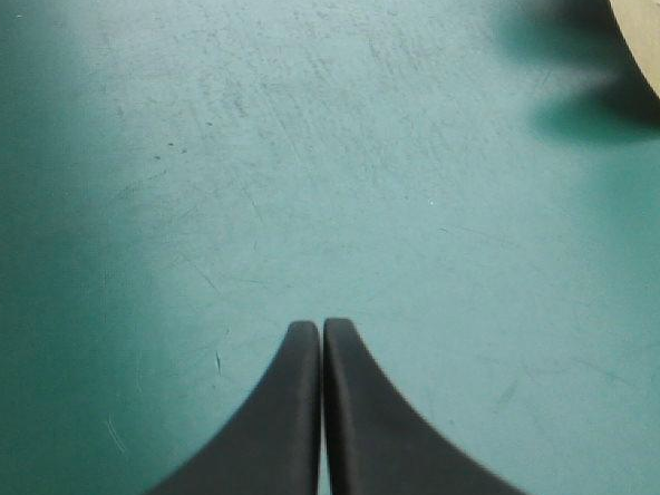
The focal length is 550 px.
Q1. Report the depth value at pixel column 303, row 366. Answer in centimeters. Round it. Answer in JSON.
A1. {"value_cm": 10}

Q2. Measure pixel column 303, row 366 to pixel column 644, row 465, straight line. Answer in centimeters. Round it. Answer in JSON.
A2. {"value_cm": 25}

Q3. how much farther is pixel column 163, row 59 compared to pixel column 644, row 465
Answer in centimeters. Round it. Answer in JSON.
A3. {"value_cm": 11}

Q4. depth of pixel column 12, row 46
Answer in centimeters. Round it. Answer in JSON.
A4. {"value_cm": 37}

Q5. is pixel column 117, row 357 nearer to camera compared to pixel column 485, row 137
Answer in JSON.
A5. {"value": true}

